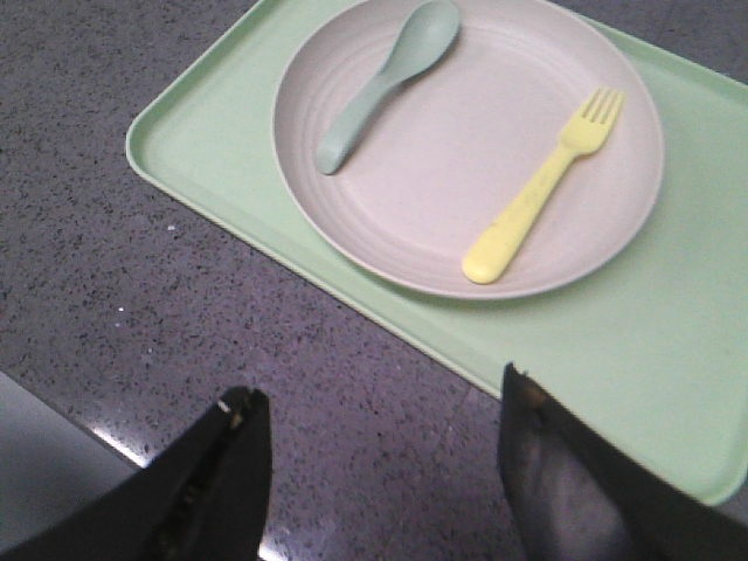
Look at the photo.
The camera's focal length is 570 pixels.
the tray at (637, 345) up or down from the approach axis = down
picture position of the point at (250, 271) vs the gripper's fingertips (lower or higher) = higher
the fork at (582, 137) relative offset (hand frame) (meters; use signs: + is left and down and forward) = -0.125, -0.021, 0.262
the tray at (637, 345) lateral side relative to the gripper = right
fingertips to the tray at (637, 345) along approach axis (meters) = 0.172
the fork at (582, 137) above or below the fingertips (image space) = above
